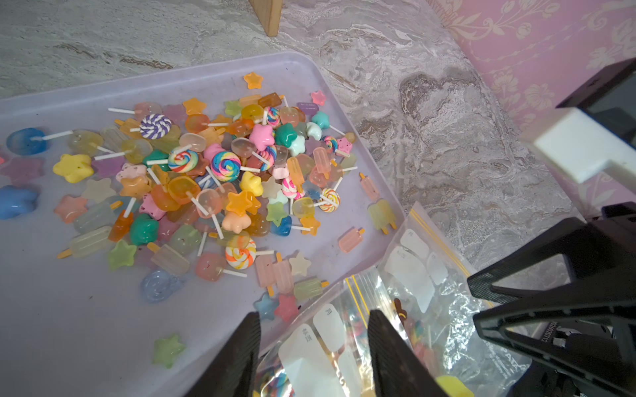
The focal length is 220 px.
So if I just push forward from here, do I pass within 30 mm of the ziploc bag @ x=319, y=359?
No.
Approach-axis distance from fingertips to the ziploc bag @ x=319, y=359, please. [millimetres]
26 mm.
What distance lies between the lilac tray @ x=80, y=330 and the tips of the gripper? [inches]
7.3 in.
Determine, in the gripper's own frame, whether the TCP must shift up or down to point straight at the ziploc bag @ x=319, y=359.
Down.
